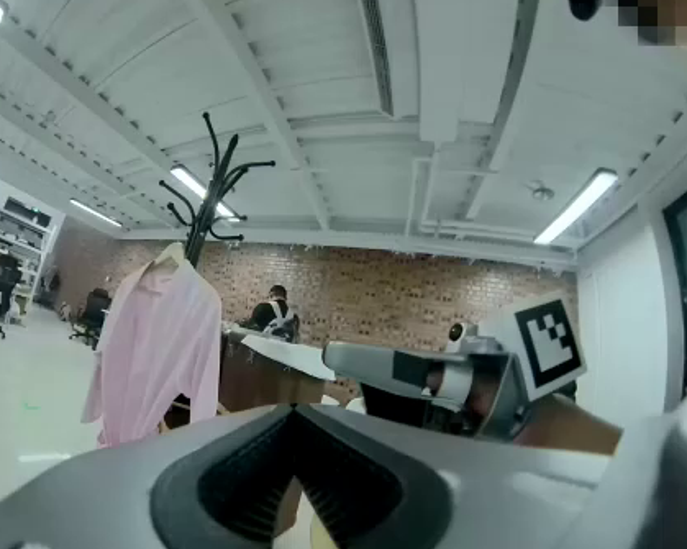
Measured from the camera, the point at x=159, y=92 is 1.61 m away.
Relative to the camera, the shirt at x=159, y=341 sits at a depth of 0.47 m.
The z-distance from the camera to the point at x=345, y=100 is 1.82 m.
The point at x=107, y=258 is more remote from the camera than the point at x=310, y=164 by 1.51 m.
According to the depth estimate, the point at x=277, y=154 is 2.49 m from the camera.
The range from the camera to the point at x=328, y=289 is 3.31 m.
